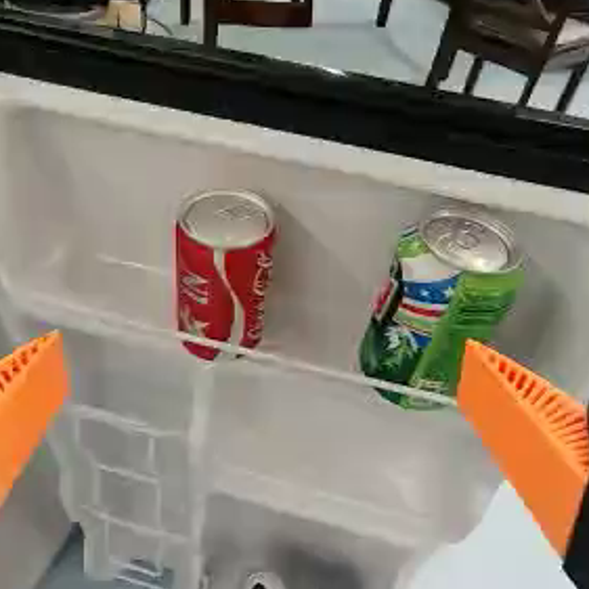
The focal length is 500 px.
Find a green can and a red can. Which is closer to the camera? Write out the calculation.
Green can: pixel (453, 277), depth ≈ 24.3 cm
Red can: pixel (227, 229), depth ≈ 27.3 cm
Comparison: 24.3 < 27.3
Closer to the camera: green can
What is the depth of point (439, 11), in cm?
325.5
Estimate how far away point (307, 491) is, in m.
0.436
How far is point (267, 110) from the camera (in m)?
0.271
